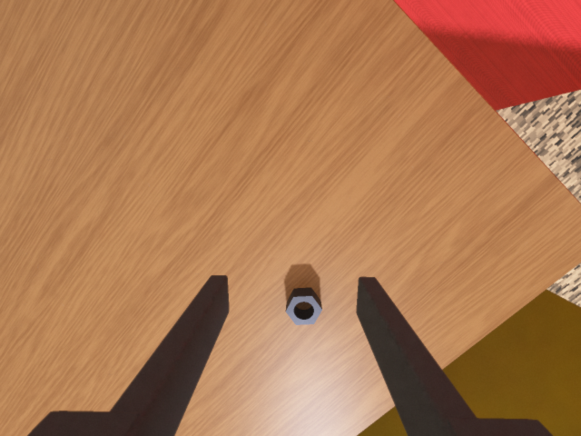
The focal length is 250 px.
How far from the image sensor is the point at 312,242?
24.8 cm

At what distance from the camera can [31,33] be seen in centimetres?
21.3

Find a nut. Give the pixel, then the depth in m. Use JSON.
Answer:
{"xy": [307, 313], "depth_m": 0.258}

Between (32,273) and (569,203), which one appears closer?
(569,203)

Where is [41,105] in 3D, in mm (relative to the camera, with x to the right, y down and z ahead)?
(-229, -103, 227)

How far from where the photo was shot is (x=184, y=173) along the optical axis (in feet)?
0.776

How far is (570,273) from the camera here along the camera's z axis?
1.108 m

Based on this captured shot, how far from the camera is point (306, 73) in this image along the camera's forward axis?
0.697 feet

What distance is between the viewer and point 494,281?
25.1 centimetres

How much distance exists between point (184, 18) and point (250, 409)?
413mm

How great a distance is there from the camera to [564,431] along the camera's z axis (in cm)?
40.2

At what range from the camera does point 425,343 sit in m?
0.271

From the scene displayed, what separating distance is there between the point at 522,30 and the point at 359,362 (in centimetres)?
58.7

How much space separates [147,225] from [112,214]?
0.037 m

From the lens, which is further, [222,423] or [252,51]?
[222,423]

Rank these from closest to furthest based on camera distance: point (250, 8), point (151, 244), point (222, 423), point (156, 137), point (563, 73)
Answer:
1. point (250, 8)
2. point (156, 137)
3. point (151, 244)
4. point (222, 423)
5. point (563, 73)

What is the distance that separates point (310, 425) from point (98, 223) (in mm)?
337

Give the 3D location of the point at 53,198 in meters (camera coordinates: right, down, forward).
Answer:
(-0.238, -0.020, 0.247)
